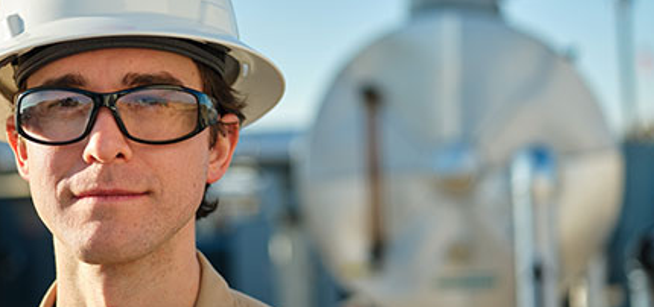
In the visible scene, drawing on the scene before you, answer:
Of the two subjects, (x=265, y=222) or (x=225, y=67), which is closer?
(x=225, y=67)

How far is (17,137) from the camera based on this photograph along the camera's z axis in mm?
1523

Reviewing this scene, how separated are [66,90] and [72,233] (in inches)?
9.5

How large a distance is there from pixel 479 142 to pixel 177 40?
11.2ft

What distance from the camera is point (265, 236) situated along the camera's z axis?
8859 millimetres

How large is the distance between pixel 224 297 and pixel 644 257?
15.4 ft

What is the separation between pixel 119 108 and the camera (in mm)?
1316

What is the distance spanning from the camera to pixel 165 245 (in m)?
1.39

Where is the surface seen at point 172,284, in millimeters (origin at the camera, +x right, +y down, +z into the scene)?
(-278, 236, 1413)

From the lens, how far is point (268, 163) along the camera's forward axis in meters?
7.57

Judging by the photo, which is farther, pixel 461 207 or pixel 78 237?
pixel 461 207

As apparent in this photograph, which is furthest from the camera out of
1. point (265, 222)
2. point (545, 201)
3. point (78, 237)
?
point (265, 222)

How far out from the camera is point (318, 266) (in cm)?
796

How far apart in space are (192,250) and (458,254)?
3414 mm

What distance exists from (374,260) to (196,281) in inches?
139

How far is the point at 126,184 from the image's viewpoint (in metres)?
1.29

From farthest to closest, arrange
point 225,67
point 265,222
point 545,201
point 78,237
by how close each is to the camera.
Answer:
point 265,222 > point 545,201 > point 225,67 > point 78,237

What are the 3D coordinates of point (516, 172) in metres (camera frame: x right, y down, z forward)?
(1.02, 0.10, 4.25)

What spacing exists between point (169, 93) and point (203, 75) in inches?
5.9

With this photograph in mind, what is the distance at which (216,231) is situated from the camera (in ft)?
39.8

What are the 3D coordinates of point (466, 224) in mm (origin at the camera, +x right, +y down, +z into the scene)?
(820, 416, 4664)

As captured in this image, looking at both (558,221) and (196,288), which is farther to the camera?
(558,221)

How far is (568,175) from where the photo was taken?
15.4 feet
